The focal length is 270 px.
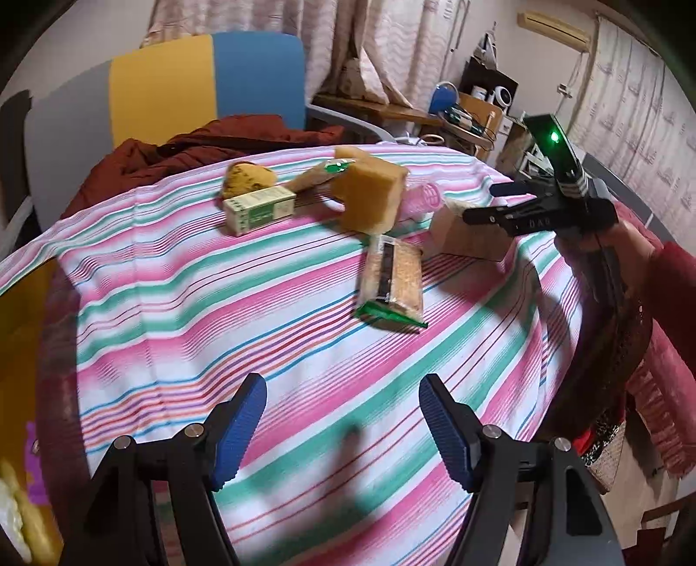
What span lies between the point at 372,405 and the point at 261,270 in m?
0.14

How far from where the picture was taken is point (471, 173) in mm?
535

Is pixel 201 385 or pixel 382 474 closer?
pixel 382 474

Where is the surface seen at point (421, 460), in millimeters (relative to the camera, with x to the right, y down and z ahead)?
(49, 96, 139)

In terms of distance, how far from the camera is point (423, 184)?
25.7 cm

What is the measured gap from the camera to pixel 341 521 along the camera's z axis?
0.363 feet

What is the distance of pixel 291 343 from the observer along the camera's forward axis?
18.1 cm

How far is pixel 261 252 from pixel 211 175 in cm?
21.8

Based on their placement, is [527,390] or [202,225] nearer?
[527,390]

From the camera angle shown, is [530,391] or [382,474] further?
[530,391]

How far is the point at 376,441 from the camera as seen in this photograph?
14.5cm

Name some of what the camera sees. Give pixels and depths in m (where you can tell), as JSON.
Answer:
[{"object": "cracker packet", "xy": [394, 279], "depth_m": 0.211}, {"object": "striped tablecloth", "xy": [218, 305], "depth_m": 0.192}, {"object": "yellow sponge", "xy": [370, 196], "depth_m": 0.248}, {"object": "gold tray", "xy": [22, 348]}, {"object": "green carton", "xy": [259, 211], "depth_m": 0.245}, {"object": "purple packet", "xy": [33, 462]}]

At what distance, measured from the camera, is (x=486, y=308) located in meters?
0.23

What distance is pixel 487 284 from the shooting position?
0.852 ft

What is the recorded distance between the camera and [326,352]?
180mm

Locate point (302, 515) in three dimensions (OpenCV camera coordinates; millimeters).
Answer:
(-21, 115, 111)

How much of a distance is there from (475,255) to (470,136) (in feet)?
5.49

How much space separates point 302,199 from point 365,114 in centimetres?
89.5
